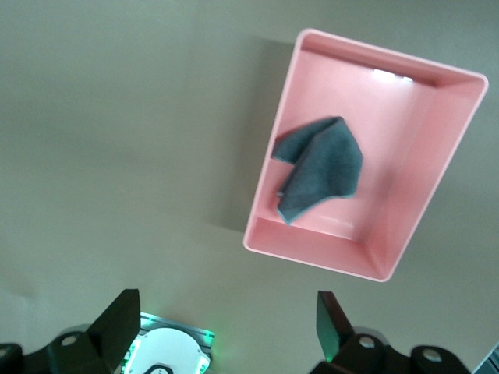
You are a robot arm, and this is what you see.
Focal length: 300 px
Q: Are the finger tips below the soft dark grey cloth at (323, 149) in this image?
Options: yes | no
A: yes
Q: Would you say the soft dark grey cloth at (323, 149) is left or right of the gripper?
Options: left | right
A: right
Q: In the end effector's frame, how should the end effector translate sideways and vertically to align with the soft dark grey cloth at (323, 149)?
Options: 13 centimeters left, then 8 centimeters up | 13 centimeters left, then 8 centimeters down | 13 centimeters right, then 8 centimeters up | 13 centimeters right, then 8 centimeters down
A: 13 centimeters right, then 8 centimeters up
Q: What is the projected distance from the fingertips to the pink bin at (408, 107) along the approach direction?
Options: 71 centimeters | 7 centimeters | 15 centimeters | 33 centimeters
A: 33 centimeters
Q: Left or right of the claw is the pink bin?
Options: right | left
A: right
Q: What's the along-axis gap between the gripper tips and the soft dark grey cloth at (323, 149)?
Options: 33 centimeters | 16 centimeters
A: 33 centimeters
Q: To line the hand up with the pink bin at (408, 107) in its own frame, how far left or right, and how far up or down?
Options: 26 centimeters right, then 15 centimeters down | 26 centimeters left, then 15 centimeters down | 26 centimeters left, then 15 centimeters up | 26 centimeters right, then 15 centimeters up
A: 26 centimeters right, then 15 centimeters up
